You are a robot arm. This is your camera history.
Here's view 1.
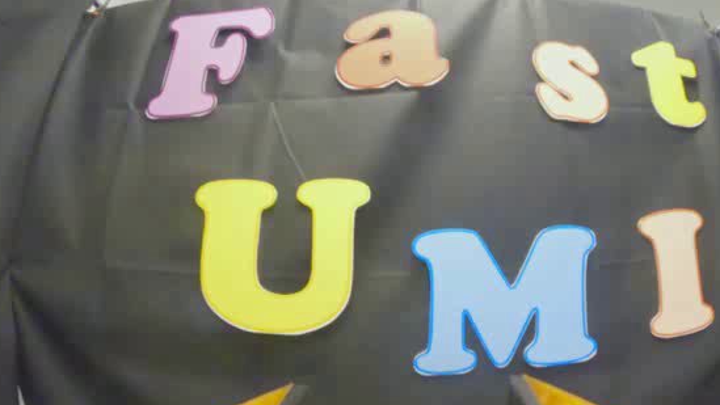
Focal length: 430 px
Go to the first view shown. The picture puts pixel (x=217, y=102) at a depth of 884 millimetres.
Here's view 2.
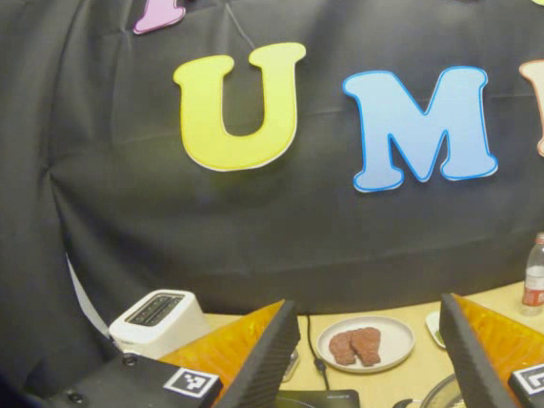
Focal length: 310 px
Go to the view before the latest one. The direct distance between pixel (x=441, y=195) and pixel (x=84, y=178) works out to 786 millimetres.
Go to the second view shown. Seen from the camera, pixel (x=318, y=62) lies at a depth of 641 millimetres.
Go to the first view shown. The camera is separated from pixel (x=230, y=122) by 859 millimetres.
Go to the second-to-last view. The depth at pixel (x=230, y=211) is 774 millimetres.
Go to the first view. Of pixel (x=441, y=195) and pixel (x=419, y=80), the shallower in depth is pixel (x=441, y=195).
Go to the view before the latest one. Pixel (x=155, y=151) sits 829 millimetres from the camera.
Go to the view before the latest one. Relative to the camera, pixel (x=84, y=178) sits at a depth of 806 millimetres.
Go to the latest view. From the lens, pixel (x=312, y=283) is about 733 millimetres away.
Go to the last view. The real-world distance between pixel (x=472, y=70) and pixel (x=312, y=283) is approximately 719 millimetres.
